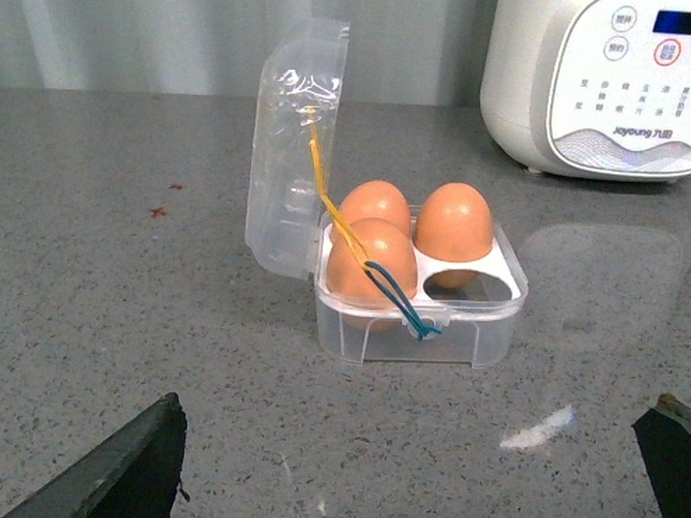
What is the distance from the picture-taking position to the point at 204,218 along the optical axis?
0.395 m

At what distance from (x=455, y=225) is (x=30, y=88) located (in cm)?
62.9

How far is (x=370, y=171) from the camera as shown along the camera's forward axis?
49.0 cm

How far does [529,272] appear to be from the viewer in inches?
13.65

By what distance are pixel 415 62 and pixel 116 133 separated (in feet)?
1.144

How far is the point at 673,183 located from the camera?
48.3 cm

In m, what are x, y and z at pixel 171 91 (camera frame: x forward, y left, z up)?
(0.698, 0.212, 0.203)

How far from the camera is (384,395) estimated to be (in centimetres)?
24.4

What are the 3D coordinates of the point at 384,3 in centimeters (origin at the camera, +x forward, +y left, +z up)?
(65.0, -4.5, 28.9)

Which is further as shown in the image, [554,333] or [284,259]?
[554,333]

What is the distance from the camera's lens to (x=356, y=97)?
70.0 cm

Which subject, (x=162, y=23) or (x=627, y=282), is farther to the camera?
(x=162, y=23)

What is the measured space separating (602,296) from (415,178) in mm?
203

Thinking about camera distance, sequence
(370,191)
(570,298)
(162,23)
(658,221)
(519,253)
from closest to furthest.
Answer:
(370,191) < (570,298) < (519,253) < (658,221) < (162,23)

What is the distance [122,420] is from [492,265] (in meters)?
0.188

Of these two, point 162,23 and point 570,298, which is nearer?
point 570,298

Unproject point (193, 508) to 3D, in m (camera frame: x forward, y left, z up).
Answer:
(0.192, 0.054, -0.088)

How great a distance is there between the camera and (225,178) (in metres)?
0.463

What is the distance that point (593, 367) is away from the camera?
266mm

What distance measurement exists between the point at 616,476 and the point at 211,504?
0.505ft

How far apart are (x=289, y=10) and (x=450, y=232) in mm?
473

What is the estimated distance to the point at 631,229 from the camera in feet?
1.333

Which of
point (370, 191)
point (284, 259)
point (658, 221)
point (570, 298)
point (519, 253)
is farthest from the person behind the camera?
point (658, 221)
